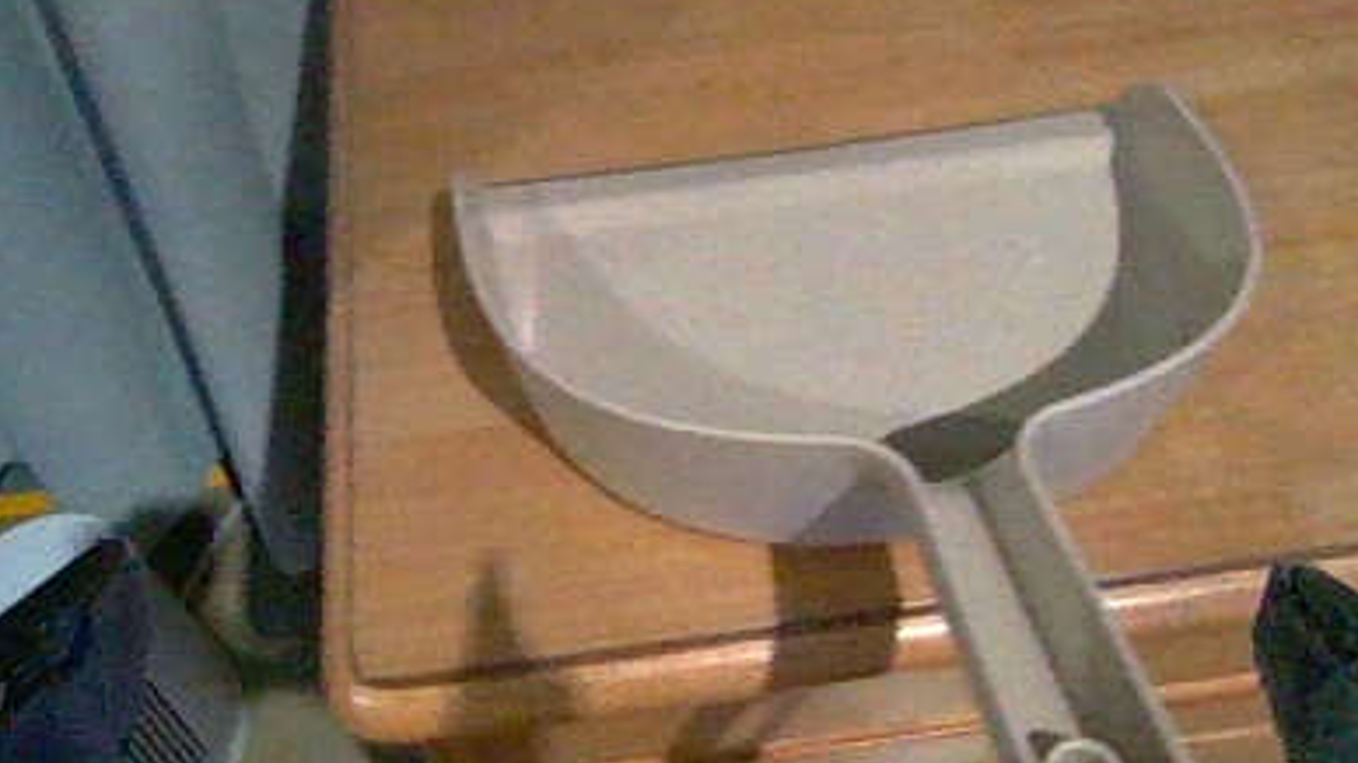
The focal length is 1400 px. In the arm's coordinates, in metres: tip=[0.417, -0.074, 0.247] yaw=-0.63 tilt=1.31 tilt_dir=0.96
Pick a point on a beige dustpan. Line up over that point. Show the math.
Beige dustpan: at (824, 292)
Going straight down, the gripper lands: below the picture
Offset right in the picture ≈ 0.057 m
Offset up in the picture ≈ 0.254 m
Picture right, in the arm's axes = (cos(yaw), sin(yaw)) = (cos(-0.63), sin(-0.63)) = (0.808, -0.589)
Picture up, in the arm's axes = (-sin(yaw), cos(yaw)) = (0.589, 0.808)
Move = offset right * picture right + offset up * picture up = 0.057 * (0.808, -0.589) + 0.254 * (0.589, 0.808) = (0.196, 0.172) m
Target = tip + move = (0.417, -0.074) + (0.196, 0.172) = (0.613, 0.098) m
Distance to move = sqrt(0.196^2 + 0.172^2) = 0.261 m
Lined up to begin with (within 0.02 m)? 0.261 >= 0.02, so no
